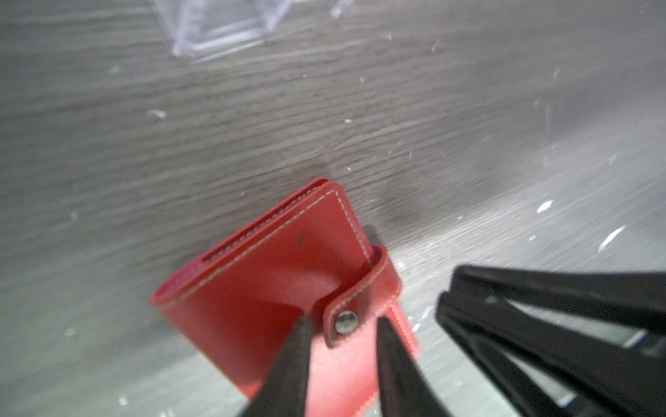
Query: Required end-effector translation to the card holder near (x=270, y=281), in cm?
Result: left by 2.5, up by 2.3 and forward by 0.4
